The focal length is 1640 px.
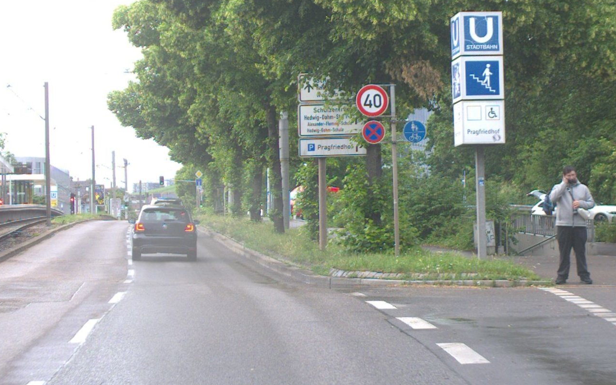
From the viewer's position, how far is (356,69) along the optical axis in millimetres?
32826

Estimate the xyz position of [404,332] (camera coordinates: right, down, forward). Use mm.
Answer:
(975, 1406, 16640)

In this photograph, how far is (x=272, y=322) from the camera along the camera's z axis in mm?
17541

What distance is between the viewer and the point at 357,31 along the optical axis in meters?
30.7

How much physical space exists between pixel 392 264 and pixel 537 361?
1352cm

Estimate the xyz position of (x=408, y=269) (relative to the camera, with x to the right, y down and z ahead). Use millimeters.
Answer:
(1635, 1237, 26732)

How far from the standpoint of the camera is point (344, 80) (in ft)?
112

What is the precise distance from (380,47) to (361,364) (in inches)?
757

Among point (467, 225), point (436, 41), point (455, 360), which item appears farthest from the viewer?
point (467, 225)

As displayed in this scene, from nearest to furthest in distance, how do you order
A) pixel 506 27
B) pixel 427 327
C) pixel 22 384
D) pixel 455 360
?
pixel 22 384 → pixel 455 360 → pixel 427 327 → pixel 506 27

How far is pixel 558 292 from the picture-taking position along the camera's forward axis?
2299 centimetres

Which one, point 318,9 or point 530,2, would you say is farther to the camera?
point 318,9

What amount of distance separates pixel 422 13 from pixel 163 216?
44.0 feet

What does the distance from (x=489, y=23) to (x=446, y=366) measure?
45.8 feet

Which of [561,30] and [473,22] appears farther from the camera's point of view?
[561,30]

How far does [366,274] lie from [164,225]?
1410 cm

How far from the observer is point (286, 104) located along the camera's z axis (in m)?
54.2

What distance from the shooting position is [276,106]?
54636mm

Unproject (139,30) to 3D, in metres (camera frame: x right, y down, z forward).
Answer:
(-5.50, -5.26, 53.64)

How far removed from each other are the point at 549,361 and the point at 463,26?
18.6 metres

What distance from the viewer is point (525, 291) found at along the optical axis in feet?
75.5

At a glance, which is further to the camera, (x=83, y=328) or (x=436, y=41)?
(x=436, y=41)

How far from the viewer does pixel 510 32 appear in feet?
88.1
